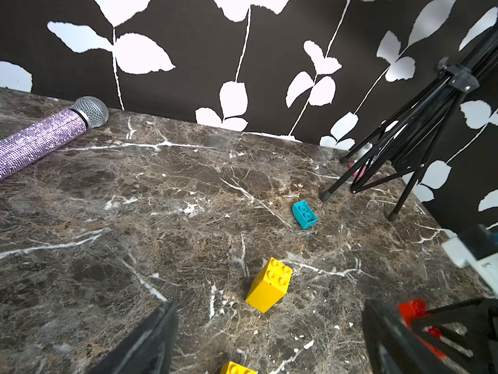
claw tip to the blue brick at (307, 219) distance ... 34 cm
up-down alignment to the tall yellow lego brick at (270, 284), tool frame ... down by 12 cm
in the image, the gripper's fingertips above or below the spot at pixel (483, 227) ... below
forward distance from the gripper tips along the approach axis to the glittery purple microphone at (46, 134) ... 25 cm
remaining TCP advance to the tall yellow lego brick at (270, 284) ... 12 cm
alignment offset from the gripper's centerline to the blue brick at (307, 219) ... right by 8 cm; down by 16 cm
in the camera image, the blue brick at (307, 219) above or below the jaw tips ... above
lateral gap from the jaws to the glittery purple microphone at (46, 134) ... left by 32 cm
